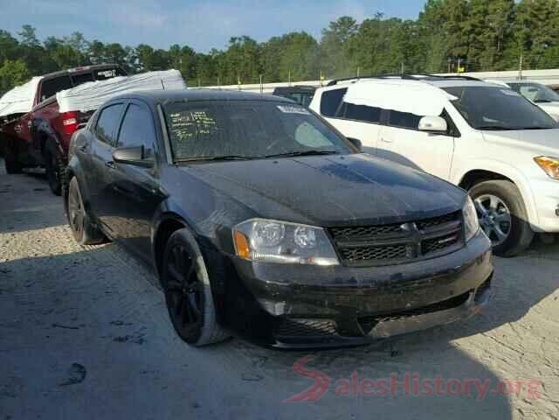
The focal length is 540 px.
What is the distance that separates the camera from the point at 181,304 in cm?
342

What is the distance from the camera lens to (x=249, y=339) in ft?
9.37

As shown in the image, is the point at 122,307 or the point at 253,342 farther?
the point at 122,307

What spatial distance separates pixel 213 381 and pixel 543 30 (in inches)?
2354

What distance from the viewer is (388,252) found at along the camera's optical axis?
2.83 m

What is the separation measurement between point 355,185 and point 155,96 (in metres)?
1.89

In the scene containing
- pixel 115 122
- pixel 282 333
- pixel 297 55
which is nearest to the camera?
pixel 282 333

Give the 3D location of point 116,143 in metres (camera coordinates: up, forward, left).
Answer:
(0.55, 4.52, 1.36)

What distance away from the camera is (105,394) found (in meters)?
2.84

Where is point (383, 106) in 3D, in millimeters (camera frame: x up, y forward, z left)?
(1287, 6719, -1298)

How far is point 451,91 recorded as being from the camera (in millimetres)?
6145

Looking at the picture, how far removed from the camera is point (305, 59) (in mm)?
75188

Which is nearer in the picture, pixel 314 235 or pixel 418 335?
pixel 314 235

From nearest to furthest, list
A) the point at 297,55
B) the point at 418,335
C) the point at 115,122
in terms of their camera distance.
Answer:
the point at 418,335 → the point at 115,122 → the point at 297,55

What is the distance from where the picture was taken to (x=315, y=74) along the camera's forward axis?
6781 centimetres

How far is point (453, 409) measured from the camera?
2.67 m

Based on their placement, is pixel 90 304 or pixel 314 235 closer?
pixel 314 235

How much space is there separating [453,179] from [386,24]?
7374 cm

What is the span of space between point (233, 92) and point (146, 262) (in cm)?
162

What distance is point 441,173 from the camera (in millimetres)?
5773

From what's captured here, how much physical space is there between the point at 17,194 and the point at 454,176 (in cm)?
707

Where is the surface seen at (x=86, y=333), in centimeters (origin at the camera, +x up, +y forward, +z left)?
(-81, 353, 126)

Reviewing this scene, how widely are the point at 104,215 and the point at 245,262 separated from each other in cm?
238
